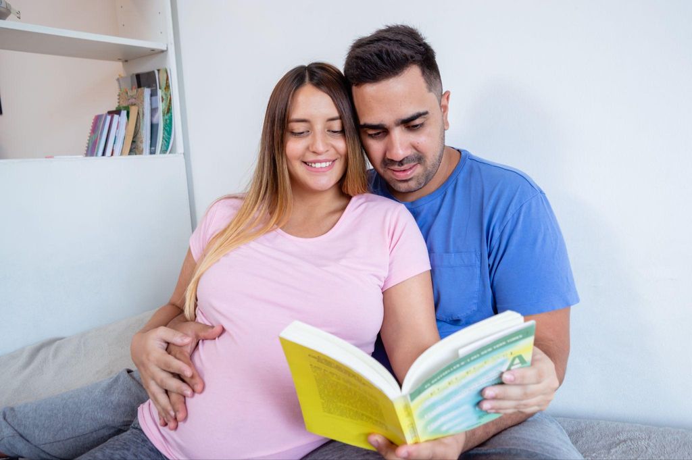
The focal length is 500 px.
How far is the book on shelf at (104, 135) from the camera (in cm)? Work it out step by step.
Edge pixels: (108, 114), (97, 156)
True span ≈ 15.9 cm
Apparent span = √((108 - 97)² + (156 - 114)²) = 43 px
Distance = focal length × true span / apparent span = 500 × 15.9 / 43 = 184.9 cm
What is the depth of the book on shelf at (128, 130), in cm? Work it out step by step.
Edge pixels: (134, 105), (125, 155)
True span ≈ 19.5 cm
Apparent span = √((134 - 125)² + (155 - 105)²) = 51 px
Distance = focal length × true span / apparent span = 500 × 19.5 / 51 = 191.2 cm
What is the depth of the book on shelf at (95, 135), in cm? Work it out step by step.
Edge pixels: (98, 114), (89, 156)
True span ≈ 16.2 cm
Apparent span = √((98 - 89)² + (156 - 114)²) = 43 px
Distance = focal length × true span / apparent span = 500 × 16.2 / 43 = 188.4 cm
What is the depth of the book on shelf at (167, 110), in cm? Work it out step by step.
Edge pixels: (165, 68), (167, 153)
True span ≈ 32.8 cm
Apparent span = √((167 - 165)² + (153 - 68)²) = 85 px
Distance = focal length × true span / apparent span = 500 × 32.8 / 85 = 192.9 cm
